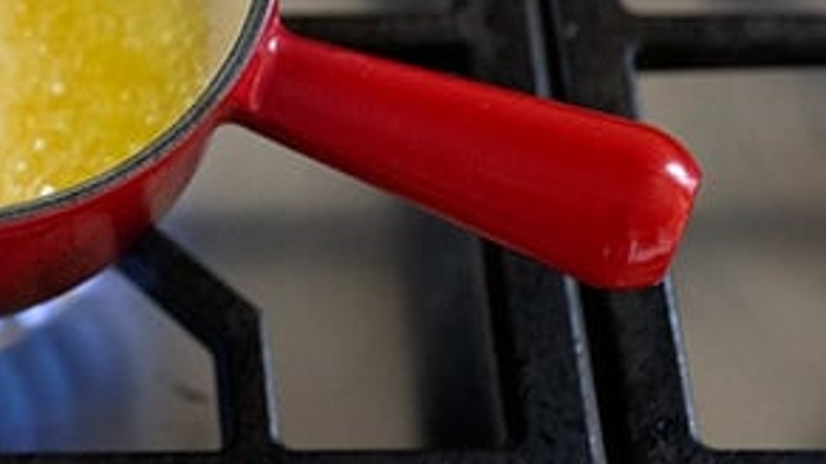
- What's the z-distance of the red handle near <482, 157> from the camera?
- 783mm from the camera.
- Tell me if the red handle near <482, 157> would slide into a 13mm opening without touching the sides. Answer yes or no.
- no
